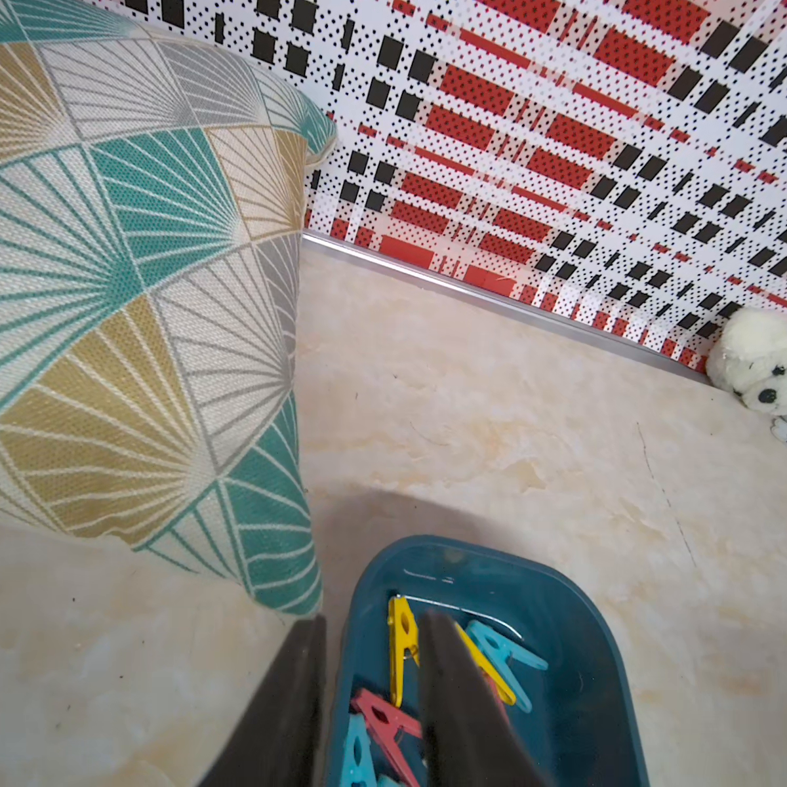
Q: If the pillow at (18, 178) were pushed a little toward the right edge of the frame, would it get farther from the centre? Return JSON.
A: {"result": "no"}
Q: If the light blue clothespin at (495, 646) were removed, would the number of items to the left of the gripper, from the camera's view, go down? Return JSON.
A: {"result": "no"}
